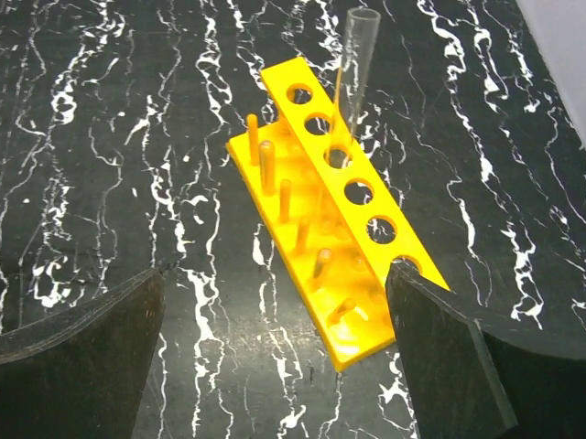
Were the thin tube at 362,25 moved across to the gripper's other side, would it appear right of the gripper in the image? no
If grasping right here misses the thin tube at 362,25, should the retry be further to the right or left in the camera view? right
